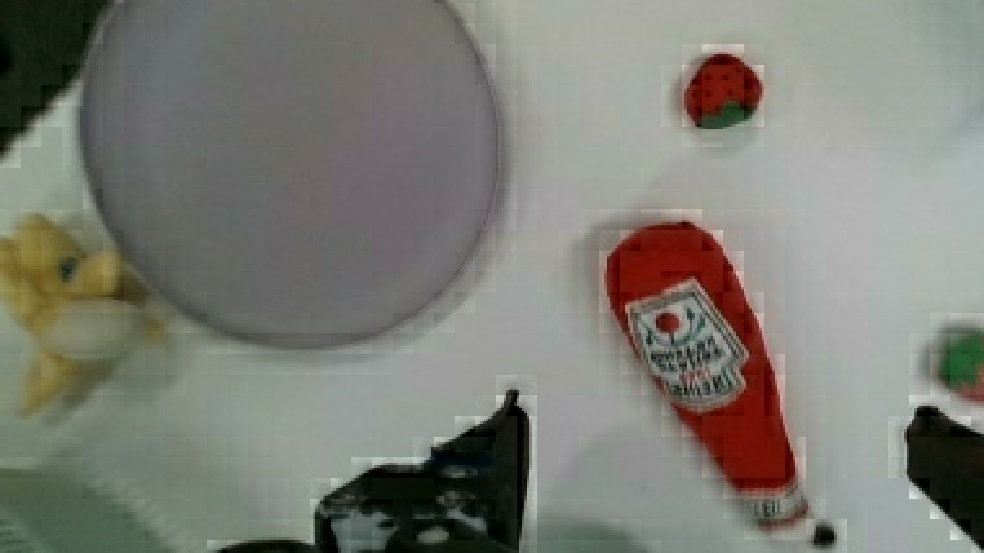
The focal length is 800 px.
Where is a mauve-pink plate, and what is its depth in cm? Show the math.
Position in the image: (285, 148)
Edges: (83, 165), (502, 165)
Size in the image = 502 - 83 = 419 px
Physical size ≈ 22.1 cm
Distance from the camera = focal length × physical size / size in the image = 800 × 22.1 / 419 = 42.2 cm
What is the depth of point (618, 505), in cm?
46.4
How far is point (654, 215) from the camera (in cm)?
46.8
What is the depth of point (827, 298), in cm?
47.5
